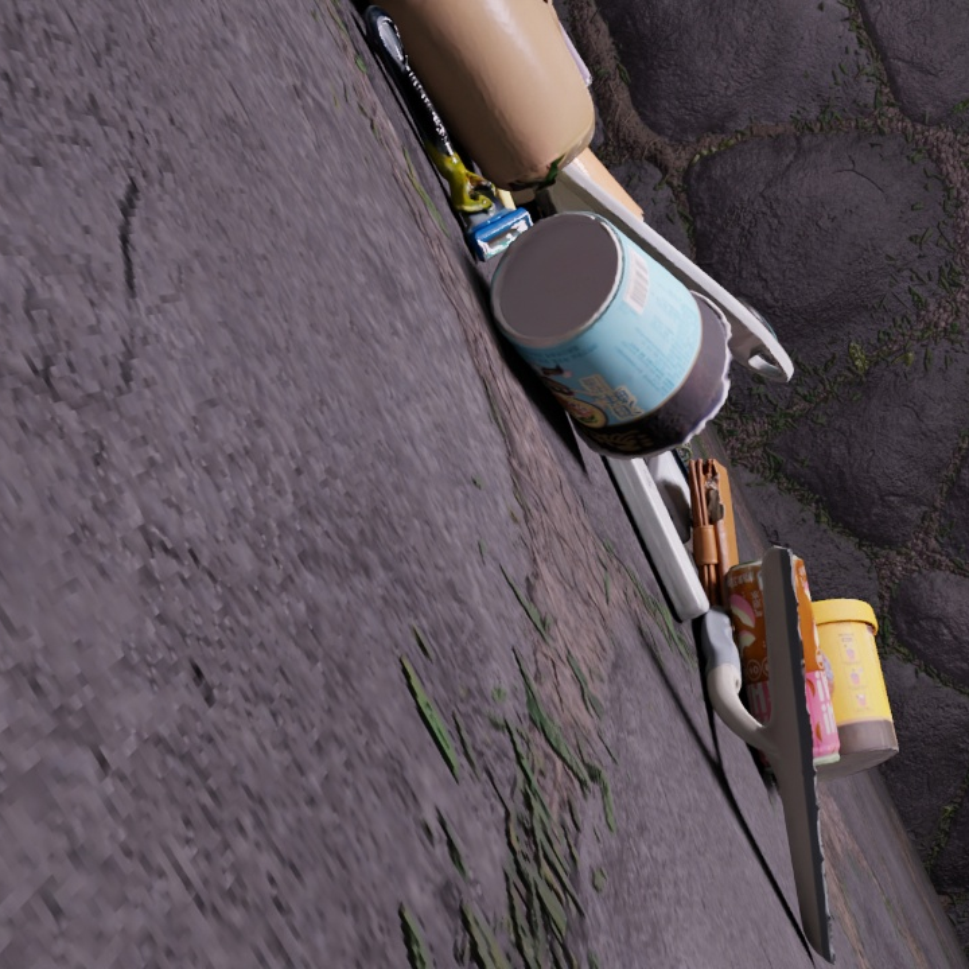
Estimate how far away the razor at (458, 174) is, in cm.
66.5
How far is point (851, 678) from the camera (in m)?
0.893
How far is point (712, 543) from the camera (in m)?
0.938
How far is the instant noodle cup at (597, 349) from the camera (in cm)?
67.3
